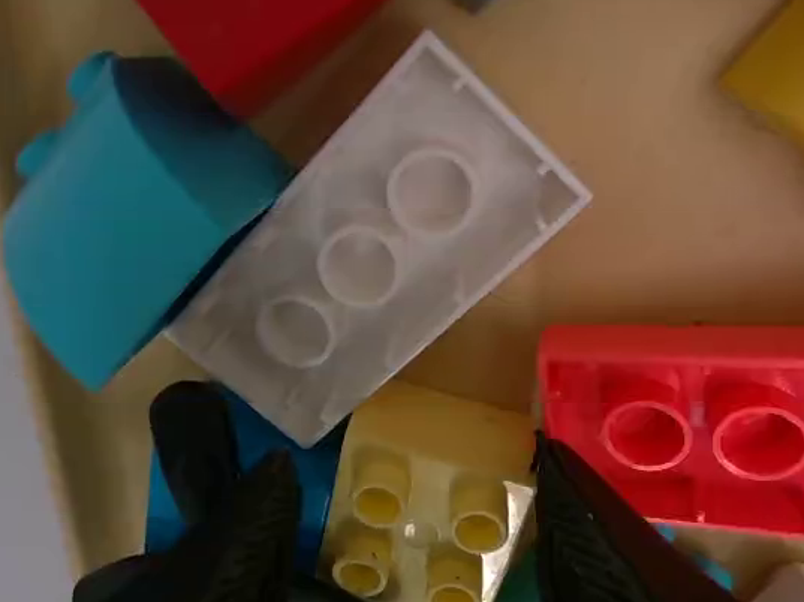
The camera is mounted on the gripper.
### how much further forward from the jaw tips to the white brick @ (379, 237)
Use cm.
about 0.8 cm

### Check the distance from my fingertips to the red brick @ (716, 424). Use cm.
about 4.7 cm

### Please give the horizontal and the vertical move that line up the jaws with the pale yellow brick @ (431, 447). Use cm.
right by 0.2 cm; up by 0.4 cm

### Relative to the gripper, how far over to the left or right is the white brick @ (379, 237) in cm?
left by 0.6 cm

### Based on the wrist camera, what up or down move of the end effector aligns it with the white brick @ (379, 237) in cm?
up by 3.9 cm

